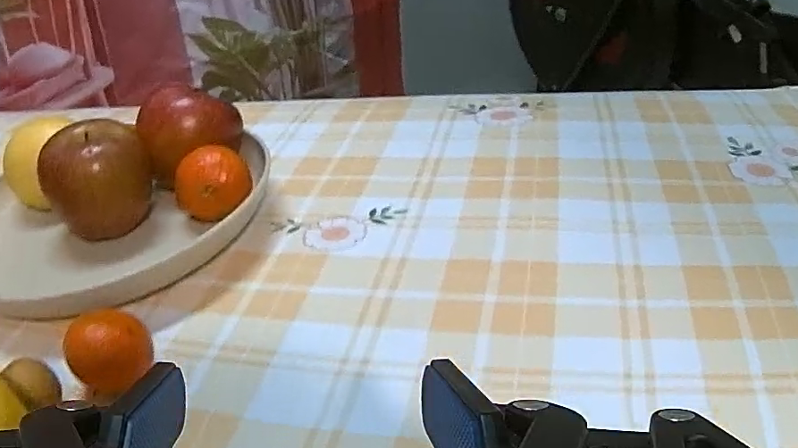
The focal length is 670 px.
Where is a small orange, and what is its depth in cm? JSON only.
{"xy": [214, 182], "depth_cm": 33.3}
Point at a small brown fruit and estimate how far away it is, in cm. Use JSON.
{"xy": [32, 383], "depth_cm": 23.1}
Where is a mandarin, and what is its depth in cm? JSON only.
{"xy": [108, 350], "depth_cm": 23.7}
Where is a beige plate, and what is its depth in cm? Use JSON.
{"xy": [19, 271], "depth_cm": 33.9}
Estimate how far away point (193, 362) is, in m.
0.262
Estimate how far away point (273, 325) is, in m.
0.275
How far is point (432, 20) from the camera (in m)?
1.501
